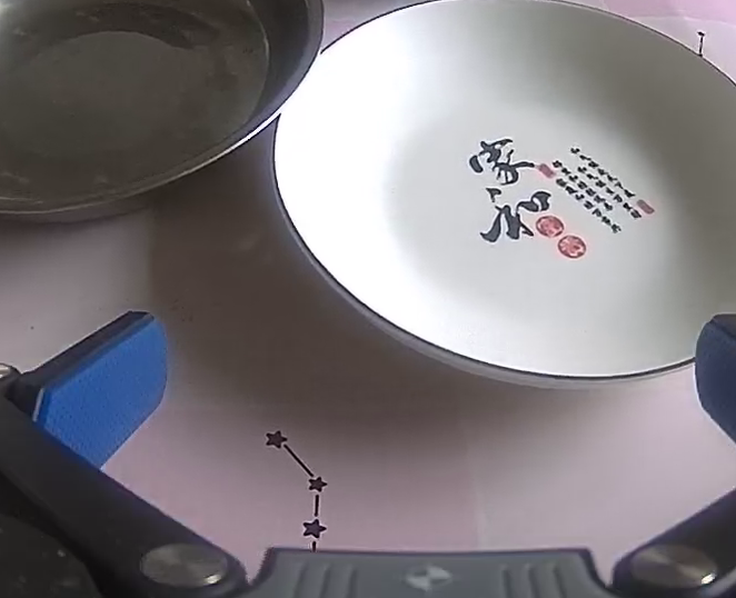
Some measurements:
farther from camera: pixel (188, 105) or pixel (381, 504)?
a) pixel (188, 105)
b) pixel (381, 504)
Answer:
a)
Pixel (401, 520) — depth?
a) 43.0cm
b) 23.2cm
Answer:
b)
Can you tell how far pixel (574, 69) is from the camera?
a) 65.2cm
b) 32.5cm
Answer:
b)
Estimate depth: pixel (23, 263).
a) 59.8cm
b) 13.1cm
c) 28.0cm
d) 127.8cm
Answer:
c)
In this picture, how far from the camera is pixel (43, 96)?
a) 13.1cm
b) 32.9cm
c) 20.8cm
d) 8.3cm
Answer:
b)
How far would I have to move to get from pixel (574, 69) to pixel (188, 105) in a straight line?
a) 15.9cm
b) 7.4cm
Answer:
a)
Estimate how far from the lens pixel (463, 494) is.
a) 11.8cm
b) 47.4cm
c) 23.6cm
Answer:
c)
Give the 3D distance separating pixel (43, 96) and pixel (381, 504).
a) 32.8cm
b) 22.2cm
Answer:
b)
